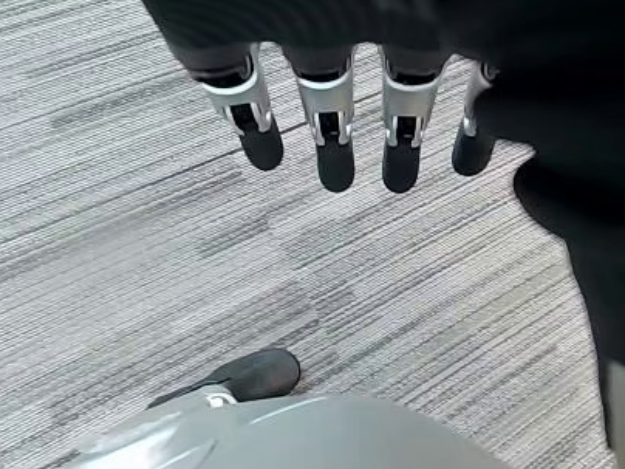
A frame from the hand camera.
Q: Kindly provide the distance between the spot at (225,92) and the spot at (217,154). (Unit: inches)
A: 17.8 in
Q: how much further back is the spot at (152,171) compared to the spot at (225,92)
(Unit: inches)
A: 17.0 in
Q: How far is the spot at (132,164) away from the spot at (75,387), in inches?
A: 9.8 in
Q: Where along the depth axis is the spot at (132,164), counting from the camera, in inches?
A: 23.3 in
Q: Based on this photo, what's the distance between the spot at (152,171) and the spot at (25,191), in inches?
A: 5.2 in
